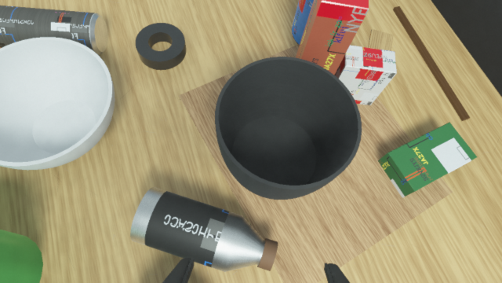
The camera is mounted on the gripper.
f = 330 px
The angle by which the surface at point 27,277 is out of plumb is 0 deg.
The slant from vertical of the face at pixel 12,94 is 32 deg.
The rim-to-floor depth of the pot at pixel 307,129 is 9.9 centimeters.
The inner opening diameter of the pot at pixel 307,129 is 13.7 centimeters.
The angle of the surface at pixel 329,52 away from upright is 0 deg.
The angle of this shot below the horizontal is 66 deg.
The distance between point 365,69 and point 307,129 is 9.9 centimeters.
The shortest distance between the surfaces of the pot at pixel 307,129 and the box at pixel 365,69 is 4.3 centimeters.
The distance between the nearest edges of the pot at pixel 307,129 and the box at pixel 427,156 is 6.9 centimeters.
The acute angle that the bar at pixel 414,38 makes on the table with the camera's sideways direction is 72 deg.
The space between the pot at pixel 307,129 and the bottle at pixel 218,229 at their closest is 2.7 centimeters.
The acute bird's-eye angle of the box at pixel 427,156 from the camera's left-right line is 27 deg.
